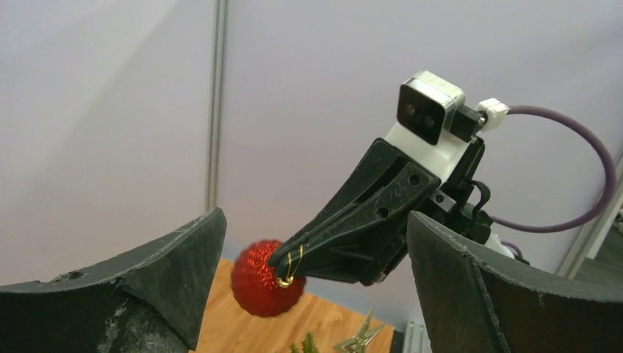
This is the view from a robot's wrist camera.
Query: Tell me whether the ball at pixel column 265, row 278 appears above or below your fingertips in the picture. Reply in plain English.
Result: The ball at pixel column 265, row 278 appears below the fingertips in the picture.
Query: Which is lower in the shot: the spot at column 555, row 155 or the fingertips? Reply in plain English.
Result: In the shot, the fingertips appear lower than the spot at column 555, row 155.
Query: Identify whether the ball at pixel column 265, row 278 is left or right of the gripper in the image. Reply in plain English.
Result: I'd say left.
